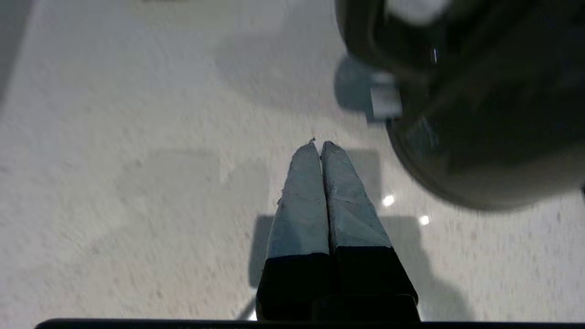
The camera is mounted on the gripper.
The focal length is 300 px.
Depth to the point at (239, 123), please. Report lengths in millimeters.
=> 239 millimeters
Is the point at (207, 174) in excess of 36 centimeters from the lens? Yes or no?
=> no
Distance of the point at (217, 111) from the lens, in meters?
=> 0.24 meters
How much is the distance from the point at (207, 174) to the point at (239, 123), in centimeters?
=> 5 centimeters
